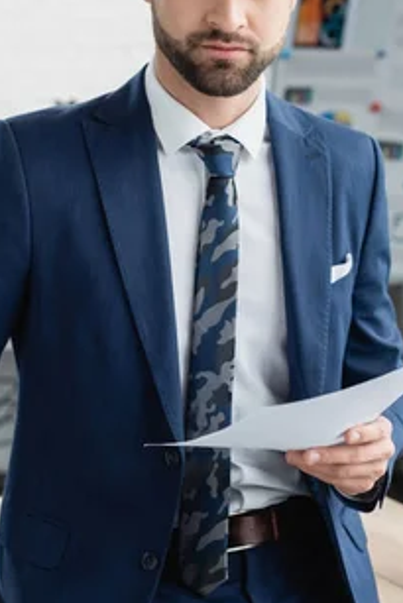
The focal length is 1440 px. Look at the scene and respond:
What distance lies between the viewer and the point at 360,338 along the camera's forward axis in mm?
1595

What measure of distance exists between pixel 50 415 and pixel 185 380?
14 centimetres

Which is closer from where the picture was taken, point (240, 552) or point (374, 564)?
point (240, 552)

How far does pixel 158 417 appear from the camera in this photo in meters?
1.39

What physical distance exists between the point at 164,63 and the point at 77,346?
31 cm

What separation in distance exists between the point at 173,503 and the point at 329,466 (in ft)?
0.51

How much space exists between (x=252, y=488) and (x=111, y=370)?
0.21 metres

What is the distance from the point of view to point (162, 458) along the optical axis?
140 centimetres

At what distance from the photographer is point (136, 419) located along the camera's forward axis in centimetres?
140

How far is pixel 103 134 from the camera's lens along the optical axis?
144 centimetres

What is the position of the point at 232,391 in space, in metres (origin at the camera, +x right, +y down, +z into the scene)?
(0.03, 0.09, 1.44)

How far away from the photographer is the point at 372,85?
428 centimetres

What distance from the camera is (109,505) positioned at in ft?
4.60

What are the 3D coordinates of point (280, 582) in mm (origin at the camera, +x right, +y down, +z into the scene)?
(79, 283, 1462)

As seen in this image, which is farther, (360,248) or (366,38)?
(366,38)

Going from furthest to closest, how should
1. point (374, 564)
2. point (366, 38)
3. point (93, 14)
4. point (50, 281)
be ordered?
point (93, 14), point (366, 38), point (374, 564), point (50, 281)

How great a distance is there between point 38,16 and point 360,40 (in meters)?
1.47

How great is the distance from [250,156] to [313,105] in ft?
9.52

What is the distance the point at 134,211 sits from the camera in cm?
141

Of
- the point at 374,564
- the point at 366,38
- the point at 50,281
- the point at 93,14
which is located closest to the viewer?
the point at 50,281

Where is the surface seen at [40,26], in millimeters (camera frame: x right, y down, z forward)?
(-596, -1017, 5279)

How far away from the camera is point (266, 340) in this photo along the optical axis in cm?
148
